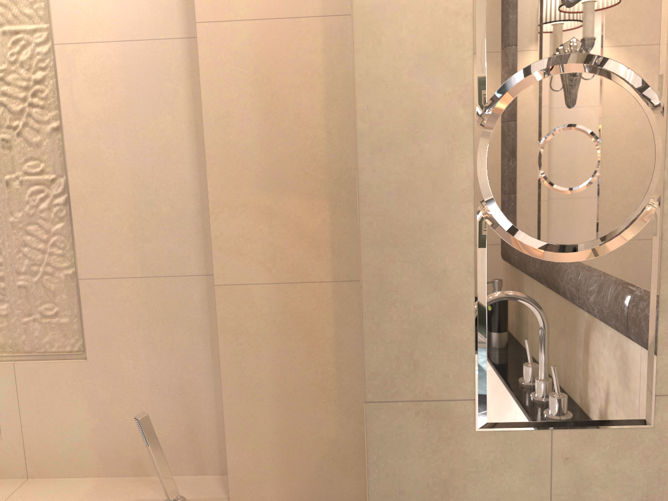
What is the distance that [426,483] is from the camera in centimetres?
72

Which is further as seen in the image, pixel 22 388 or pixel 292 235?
pixel 22 388

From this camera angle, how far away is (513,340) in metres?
0.68

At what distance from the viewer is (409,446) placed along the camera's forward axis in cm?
71

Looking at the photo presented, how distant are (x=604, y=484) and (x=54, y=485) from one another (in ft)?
5.11

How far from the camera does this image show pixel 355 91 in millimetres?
651

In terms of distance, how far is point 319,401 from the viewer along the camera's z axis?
4.94 feet

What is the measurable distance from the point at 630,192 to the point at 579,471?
0.34 m

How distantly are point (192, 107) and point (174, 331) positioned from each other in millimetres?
626

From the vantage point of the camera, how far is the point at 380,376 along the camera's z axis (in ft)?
2.29

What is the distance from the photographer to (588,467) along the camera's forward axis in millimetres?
705

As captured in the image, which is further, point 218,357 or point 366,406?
point 218,357

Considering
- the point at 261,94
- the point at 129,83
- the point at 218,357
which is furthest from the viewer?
the point at 218,357

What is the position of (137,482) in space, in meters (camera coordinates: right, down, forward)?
(-0.57, 0.68, 1.68)

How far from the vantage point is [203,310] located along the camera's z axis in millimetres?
1636

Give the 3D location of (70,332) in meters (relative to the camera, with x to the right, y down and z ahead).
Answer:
(-0.77, 0.24, 1.69)

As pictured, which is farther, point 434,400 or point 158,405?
point 158,405

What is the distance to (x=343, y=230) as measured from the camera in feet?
4.72

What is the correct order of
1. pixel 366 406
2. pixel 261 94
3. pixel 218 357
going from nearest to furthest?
pixel 366 406, pixel 261 94, pixel 218 357

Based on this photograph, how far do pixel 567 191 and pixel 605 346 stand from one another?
0.62 ft

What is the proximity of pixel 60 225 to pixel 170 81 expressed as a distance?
52cm

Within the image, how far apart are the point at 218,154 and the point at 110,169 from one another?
1.21 ft

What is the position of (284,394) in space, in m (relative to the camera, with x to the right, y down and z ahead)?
(-0.13, 0.38, 1.51)
